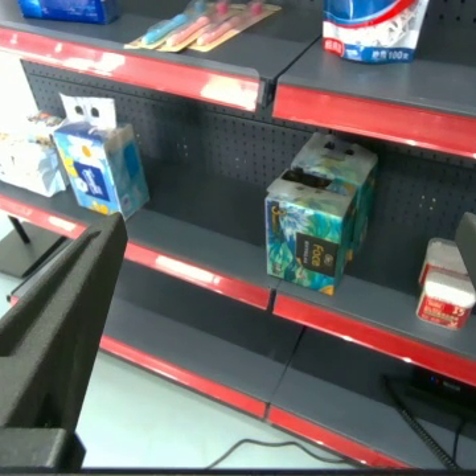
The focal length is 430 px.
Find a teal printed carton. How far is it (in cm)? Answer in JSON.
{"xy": [307, 209], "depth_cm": 67.4}
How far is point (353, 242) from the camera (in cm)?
80.1
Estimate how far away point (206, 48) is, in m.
0.59
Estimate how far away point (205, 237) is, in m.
0.90
